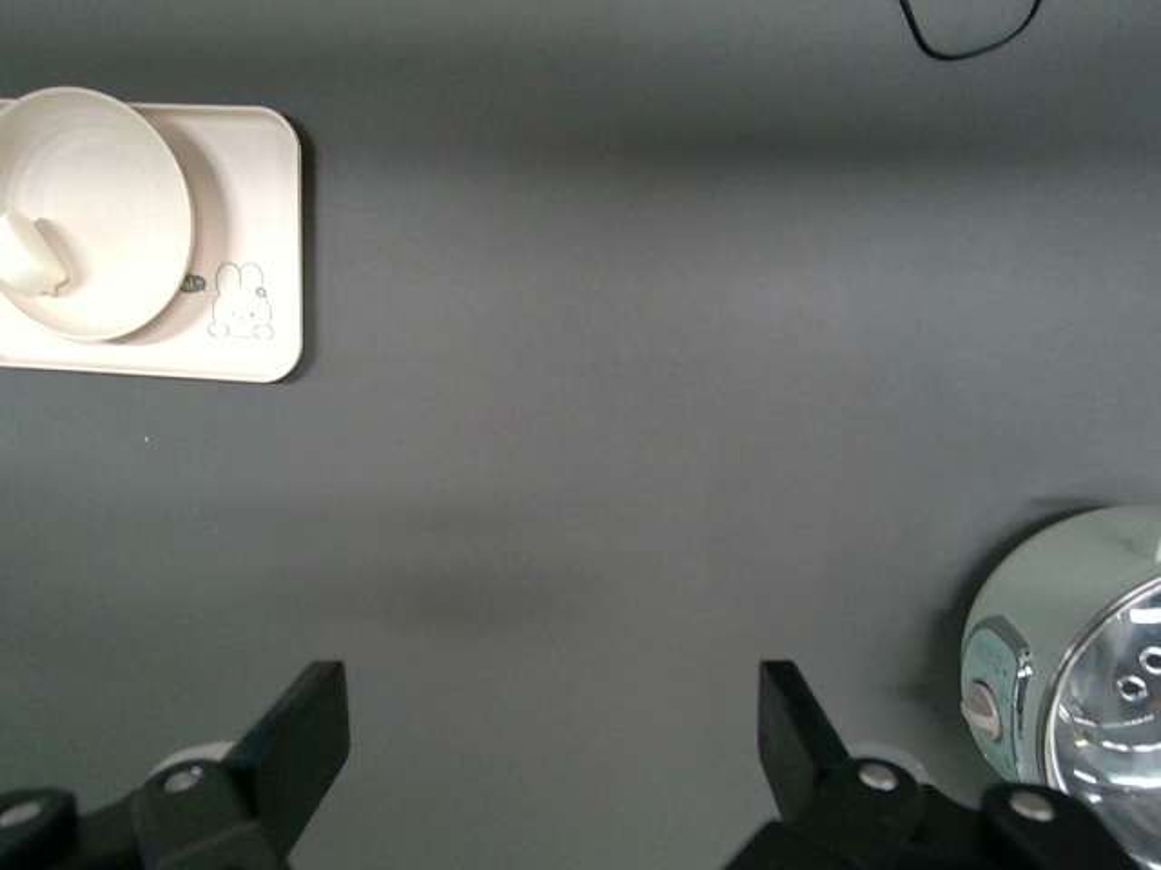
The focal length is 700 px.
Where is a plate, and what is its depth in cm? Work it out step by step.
Position in the image: (86, 167)
Endpoints: (97, 93), (97, 339)
Span in the image = 339 − 93 = 246 px
True span ≈ 20.3 cm
Depth = focal length × true span / span in the image = 700 × 20.3 / 246 = 57.8 cm
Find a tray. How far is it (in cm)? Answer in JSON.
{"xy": [231, 325], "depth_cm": 59.9}
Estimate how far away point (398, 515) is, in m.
0.611
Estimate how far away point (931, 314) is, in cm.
54.1
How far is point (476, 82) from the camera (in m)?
0.551
